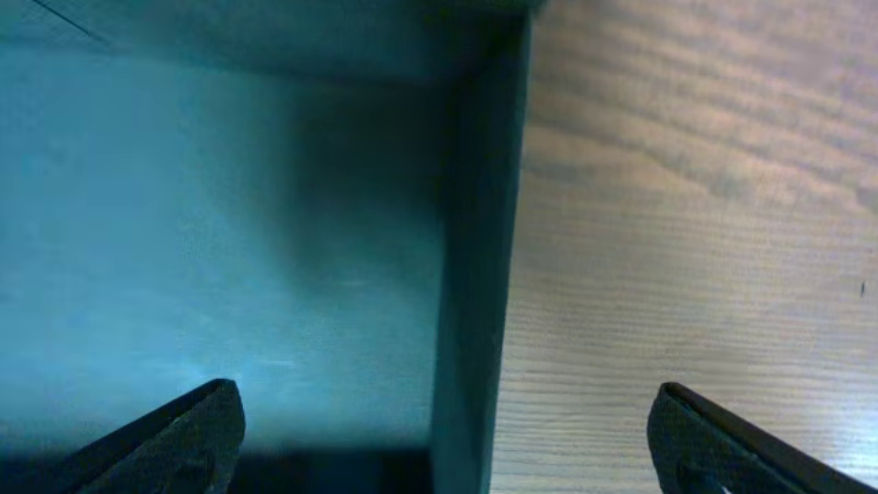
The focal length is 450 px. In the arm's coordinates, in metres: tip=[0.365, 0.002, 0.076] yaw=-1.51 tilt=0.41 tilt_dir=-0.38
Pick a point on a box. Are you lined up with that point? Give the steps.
Box: at (261, 146)
Where the gripper would land: (400, 312)
Error right in the image ≈ -0.051 m
Error up in the image ≈ 0.063 m
Image right, in the arm's axes = (cos(yaw), sin(yaw)) = (cos(-1.51), sin(-1.51)) = (0.061, -0.998)
Image up, in the arm's axes = (-sin(yaw), cos(yaw)) = (0.998, 0.061)
Move = error right × image right + error up × image up = -0.051 × (0.061, -0.998) + 0.063 × (0.998, 0.061) = (0.060, 0.055) m
Goal = tip + move = (0.365, 0.002) + (0.060, 0.055) = (0.425, 0.057) m
Distance to move = √(0.060² + 0.055²) = 0.081 m
Lined up (within 0.02 m)? 0.081 ≥ 0.02, so no
